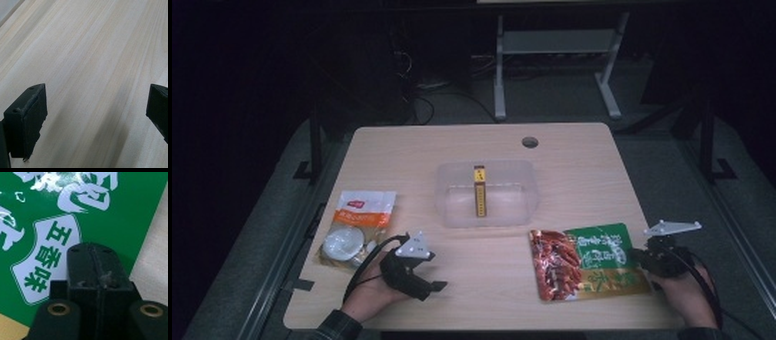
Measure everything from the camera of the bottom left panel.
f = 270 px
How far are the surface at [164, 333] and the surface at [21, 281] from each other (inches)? 2.9 inches
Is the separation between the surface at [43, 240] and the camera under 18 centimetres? yes
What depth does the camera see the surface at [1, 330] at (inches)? 4.5 inches
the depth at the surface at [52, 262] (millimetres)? 126 millimetres
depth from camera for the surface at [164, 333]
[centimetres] 6.4 centimetres
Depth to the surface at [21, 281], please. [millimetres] 122 millimetres
